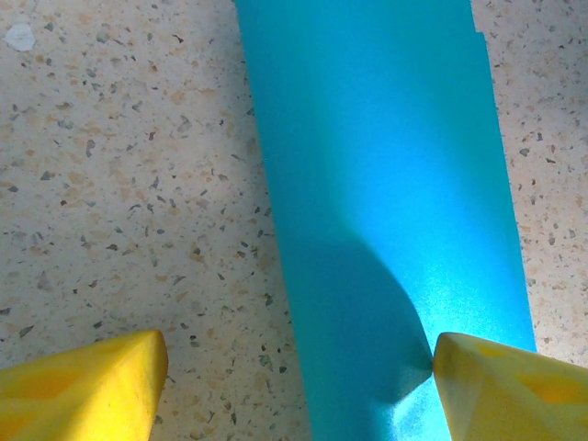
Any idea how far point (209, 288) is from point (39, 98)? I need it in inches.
2.9 inches
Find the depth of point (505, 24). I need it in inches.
5.4 inches
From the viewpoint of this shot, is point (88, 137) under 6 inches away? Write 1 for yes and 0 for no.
1
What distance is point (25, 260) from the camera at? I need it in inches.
3.8 inches
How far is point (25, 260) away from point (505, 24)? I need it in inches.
7.2 inches
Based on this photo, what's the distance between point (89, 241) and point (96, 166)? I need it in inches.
0.8 inches
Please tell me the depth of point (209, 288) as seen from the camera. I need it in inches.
4.1 inches
